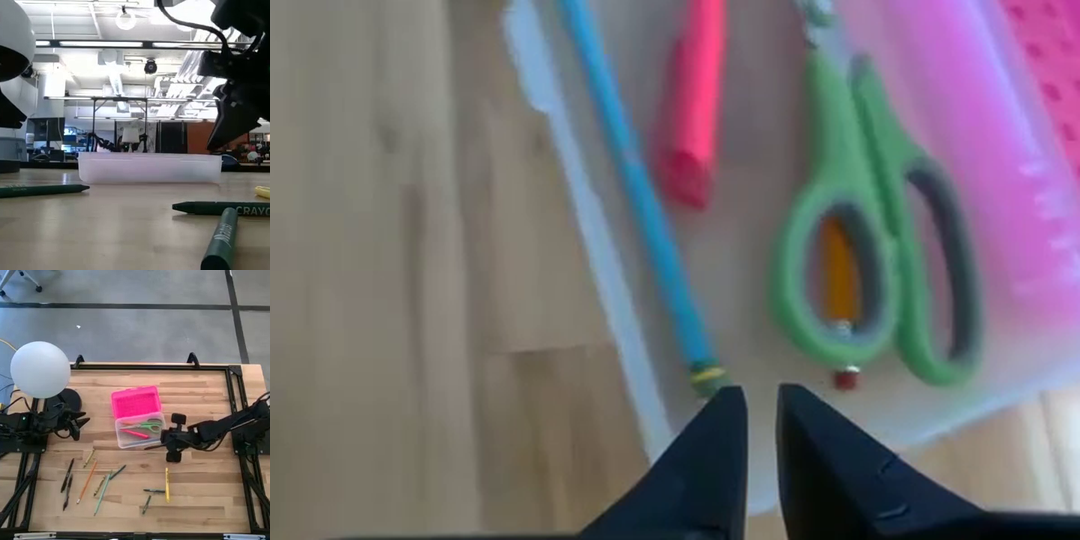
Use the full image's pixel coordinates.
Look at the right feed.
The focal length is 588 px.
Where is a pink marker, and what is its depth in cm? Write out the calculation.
Location: (694, 80)
Endpoints: (663, 92), (720, 96)
Apparent size = sqrt((720 - 663)**2 + (96 - 92)**2) = 57 px
Real size ~ 1.6 cm
Distance = focal length * real size / apparent size = 588 * 1.6 / 57 = 16.5 cm
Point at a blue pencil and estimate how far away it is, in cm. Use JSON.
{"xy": [639, 183], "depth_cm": 16.1}
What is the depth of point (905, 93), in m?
0.193
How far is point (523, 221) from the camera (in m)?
0.155
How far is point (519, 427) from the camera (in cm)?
14.4
